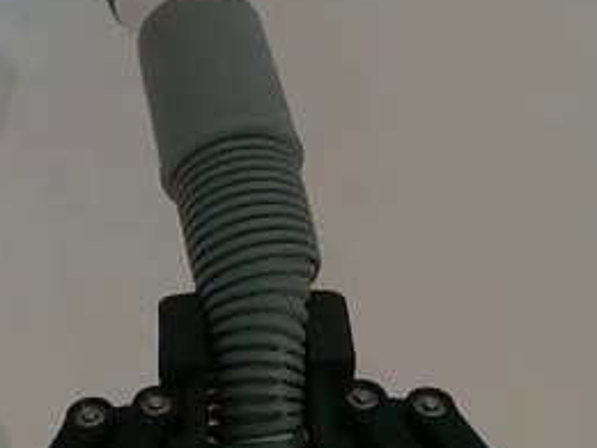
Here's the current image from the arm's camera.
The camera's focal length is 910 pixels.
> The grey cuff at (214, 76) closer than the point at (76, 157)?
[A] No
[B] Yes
[B]
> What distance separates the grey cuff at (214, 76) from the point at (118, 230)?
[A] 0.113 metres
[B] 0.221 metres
[B]
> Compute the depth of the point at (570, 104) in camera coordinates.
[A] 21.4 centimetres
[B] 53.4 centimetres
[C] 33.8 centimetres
[B]
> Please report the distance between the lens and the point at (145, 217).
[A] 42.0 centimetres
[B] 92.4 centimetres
[A]
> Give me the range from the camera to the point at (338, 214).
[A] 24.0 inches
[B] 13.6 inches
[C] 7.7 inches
[A]
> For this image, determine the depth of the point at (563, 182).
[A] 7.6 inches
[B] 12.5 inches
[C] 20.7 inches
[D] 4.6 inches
[C]
